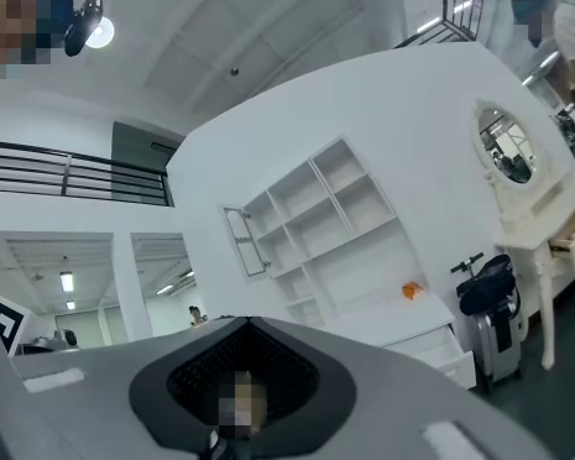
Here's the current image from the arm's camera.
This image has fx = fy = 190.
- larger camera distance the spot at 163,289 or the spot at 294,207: The spot at 163,289
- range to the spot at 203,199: 2.2 m
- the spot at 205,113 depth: 4.4 m
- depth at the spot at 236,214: 1.5 m
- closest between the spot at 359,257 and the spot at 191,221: The spot at 359,257
